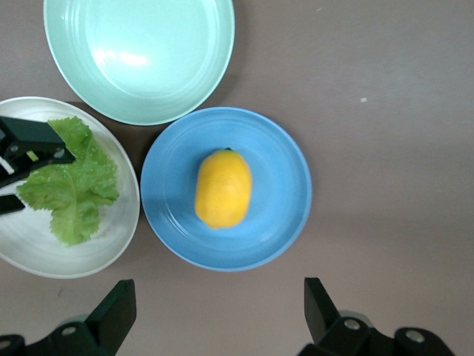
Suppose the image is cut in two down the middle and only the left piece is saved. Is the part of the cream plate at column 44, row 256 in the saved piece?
Yes.

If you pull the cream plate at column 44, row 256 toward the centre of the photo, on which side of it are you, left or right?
Right.

